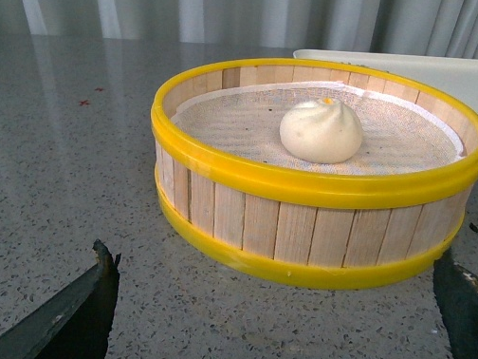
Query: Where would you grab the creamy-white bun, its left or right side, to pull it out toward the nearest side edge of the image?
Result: Right
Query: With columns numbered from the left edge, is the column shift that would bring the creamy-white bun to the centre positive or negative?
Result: Negative
